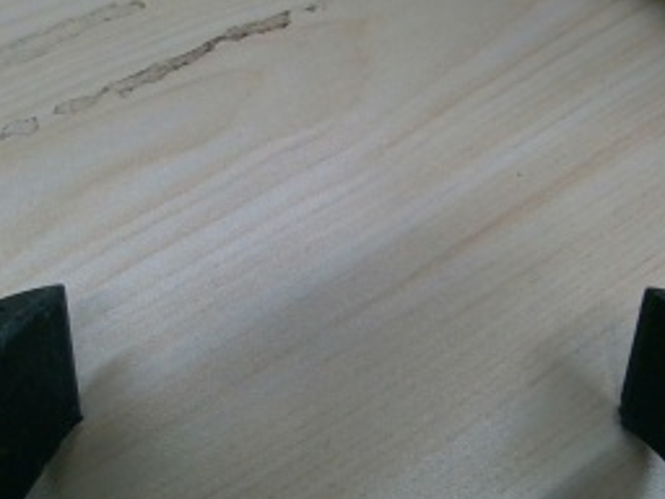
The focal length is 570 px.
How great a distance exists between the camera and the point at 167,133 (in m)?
0.12

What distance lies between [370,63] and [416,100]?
15 mm

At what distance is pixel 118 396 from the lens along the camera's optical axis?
0.10 metres

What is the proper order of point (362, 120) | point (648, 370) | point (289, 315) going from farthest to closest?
1. point (362, 120)
2. point (289, 315)
3. point (648, 370)

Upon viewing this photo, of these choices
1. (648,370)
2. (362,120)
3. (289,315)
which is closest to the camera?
(648,370)

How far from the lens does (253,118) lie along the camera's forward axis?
12.6 cm

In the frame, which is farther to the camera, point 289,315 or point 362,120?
point 362,120

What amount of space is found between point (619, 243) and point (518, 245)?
2.0cm

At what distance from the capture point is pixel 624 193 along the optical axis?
0.12 metres

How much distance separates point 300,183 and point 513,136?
4.8cm

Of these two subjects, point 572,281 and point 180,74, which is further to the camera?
point 180,74

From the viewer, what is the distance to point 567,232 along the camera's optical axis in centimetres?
11.6

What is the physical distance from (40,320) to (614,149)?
0.387ft

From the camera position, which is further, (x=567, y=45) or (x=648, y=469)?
(x=567, y=45)

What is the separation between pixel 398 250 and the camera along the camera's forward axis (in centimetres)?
11.2

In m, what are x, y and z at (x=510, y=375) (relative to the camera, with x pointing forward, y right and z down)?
(0.101, 0.031, 0.022)

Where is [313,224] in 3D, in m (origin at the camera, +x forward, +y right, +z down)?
(0.114, -0.004, -0.005)

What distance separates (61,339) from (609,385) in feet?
0.30

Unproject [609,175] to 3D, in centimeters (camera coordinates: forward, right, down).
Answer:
(12.4, 5.8, -1.6)

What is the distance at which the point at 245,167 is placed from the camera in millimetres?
120

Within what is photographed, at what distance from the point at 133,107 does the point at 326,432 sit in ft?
0.27

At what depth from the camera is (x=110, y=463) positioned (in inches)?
3.55

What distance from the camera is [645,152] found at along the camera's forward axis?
127mm
